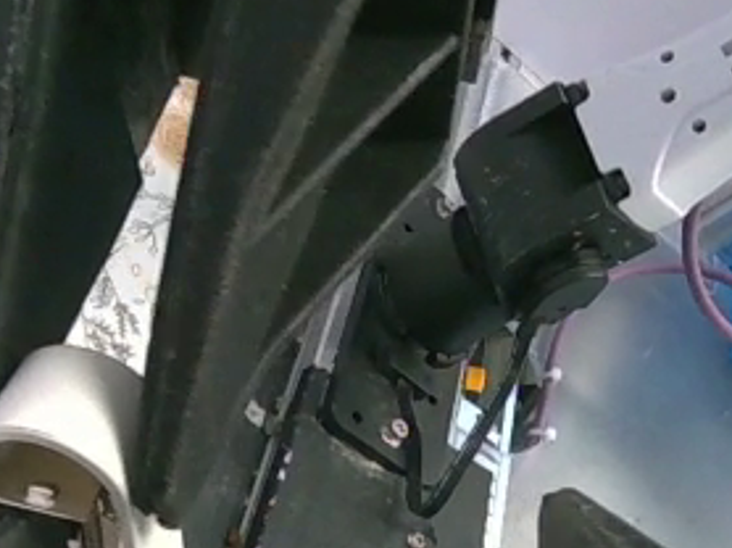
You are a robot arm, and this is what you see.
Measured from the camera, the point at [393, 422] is 49.7 cm away.
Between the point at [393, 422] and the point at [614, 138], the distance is 16.8 cm.
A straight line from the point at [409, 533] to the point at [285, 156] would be 38.0 cm long.
